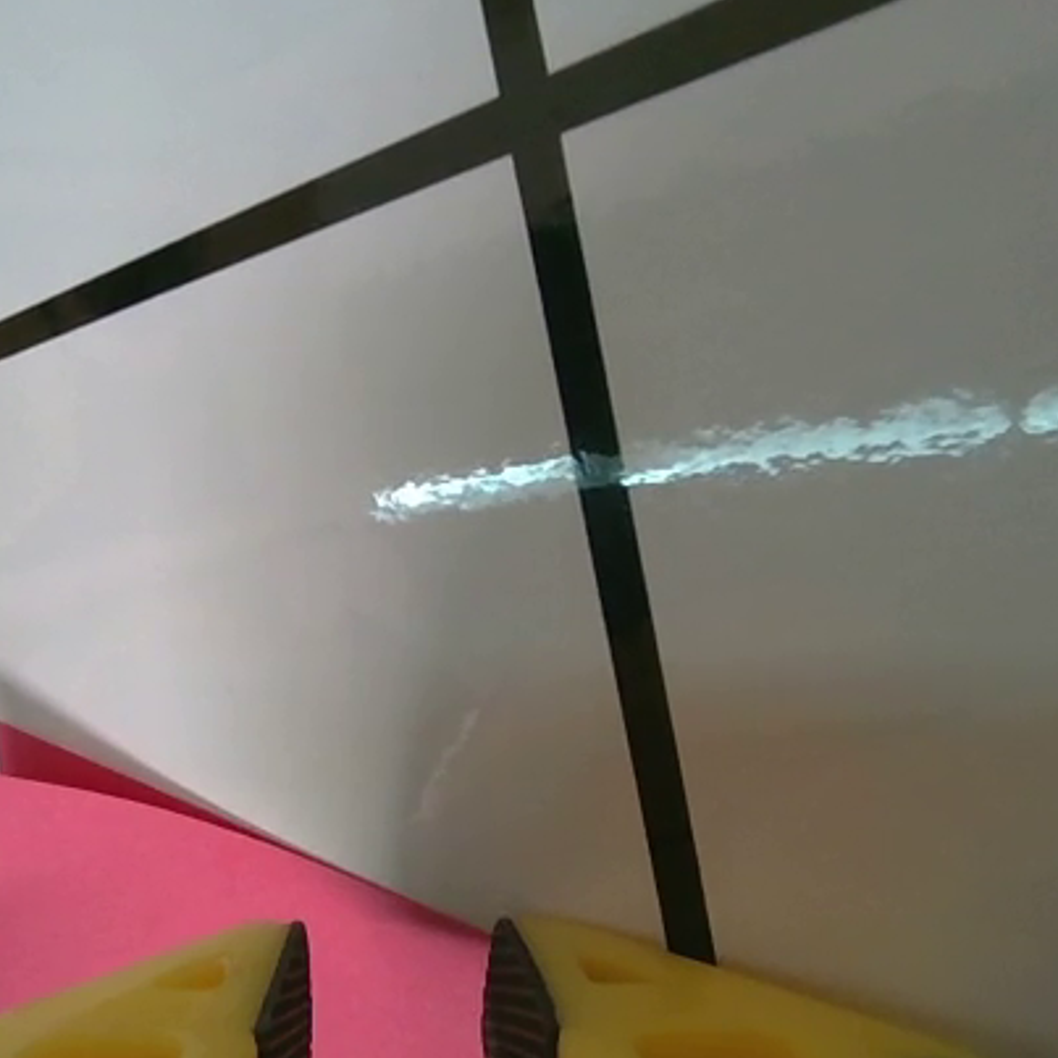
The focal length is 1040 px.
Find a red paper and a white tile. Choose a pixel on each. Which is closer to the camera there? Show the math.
Red paper: pixel (74, 886), depth ≈ 13.4 cm
White tile: pixel (901, 248), depth ≈ 6.0 cm
Compare the depths: 6.0 < 13.4
Answer: white tile
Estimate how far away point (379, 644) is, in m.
0.092
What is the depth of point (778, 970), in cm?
7.7
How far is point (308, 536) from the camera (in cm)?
9.4
